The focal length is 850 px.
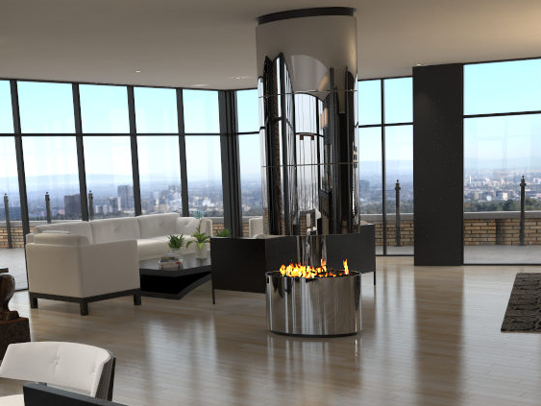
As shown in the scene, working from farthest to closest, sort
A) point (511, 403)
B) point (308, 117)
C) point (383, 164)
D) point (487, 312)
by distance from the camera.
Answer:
point (383, 164) → point (487, 312) → point (308, 117) → point (511, 403)

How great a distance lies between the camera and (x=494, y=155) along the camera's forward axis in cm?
1179

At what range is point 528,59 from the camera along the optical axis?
457 inches

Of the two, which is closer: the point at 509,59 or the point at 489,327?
the point at 489,327

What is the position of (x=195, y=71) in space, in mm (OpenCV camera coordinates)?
(-978, -1687, 11302)

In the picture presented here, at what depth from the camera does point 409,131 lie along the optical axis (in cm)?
1331

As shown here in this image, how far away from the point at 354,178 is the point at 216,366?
6.69 ft

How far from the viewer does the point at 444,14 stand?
7827mm

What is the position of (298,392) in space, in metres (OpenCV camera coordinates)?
(0.19, 1.25, 5.54)

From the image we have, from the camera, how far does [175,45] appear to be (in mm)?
8886

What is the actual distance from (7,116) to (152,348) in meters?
5.20

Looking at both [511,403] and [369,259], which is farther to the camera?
[369,259]

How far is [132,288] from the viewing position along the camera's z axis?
9.40 meters

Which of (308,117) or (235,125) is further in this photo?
(235,125)

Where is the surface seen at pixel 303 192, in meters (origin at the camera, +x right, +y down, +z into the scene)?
(0.27, -0.08, 7.24)

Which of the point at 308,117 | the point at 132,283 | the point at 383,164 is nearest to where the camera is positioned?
the point at 308,117

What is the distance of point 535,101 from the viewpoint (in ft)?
38.0

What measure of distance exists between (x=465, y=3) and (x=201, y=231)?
6.11 metres

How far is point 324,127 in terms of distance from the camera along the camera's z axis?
7.18 metres

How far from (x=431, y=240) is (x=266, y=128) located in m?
5.23

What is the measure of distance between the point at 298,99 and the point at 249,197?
278 inches

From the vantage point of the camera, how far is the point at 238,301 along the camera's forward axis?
31.0 feet

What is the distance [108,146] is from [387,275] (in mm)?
4408
